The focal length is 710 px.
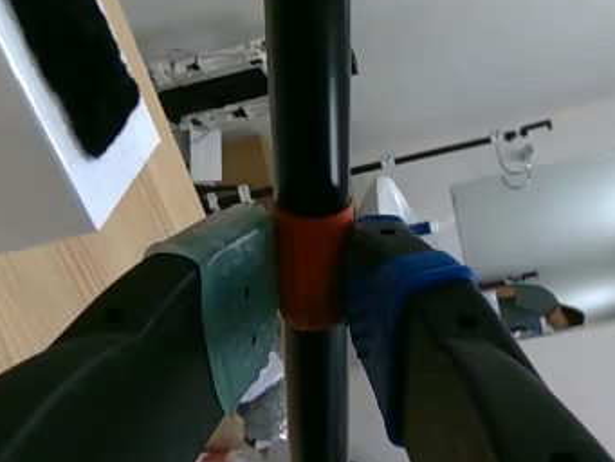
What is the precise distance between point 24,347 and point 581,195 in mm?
2355

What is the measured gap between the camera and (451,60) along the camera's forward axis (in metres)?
2.182

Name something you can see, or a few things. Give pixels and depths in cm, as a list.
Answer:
- fur [71, 42]: 34.8 cm

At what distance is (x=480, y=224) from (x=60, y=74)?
231.6cm

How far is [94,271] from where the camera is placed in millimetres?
491

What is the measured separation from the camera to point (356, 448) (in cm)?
239.6

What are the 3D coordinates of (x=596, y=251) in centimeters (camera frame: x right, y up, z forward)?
(101.2, -7.4, 239.5)

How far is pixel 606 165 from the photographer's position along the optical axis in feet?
8.058

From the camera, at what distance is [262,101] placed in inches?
79.76

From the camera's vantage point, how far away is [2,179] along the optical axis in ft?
1.117

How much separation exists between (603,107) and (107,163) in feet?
8.139

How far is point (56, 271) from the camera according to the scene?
44.6 centimetres

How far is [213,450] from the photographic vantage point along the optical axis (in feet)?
6.732

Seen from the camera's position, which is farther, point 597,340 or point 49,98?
point 597,340

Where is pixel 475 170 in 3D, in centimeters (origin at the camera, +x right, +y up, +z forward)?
(62.5, 22.5, 258.3)

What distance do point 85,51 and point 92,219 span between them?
8.3 centimetres

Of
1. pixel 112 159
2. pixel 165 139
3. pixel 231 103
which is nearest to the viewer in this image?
pixel 112 159

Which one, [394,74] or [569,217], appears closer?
[394,74]
